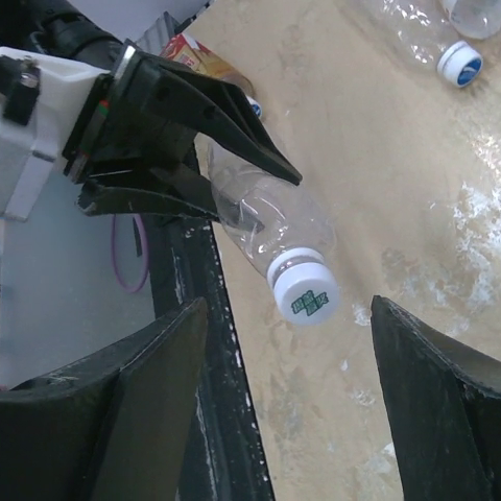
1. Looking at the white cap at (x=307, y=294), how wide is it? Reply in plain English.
The white cap at (x=307, y=294) is approximately 2.9 cm in width.
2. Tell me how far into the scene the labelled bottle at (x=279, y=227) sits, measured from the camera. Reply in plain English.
Seen from the camera, the labelled bottle at (x=279, y=227) lies at a depth of 21.3 cm.
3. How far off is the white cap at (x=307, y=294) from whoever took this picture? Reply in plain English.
The photo places the white cap at (x=307, y=294) at a depth of 18.9 cm.
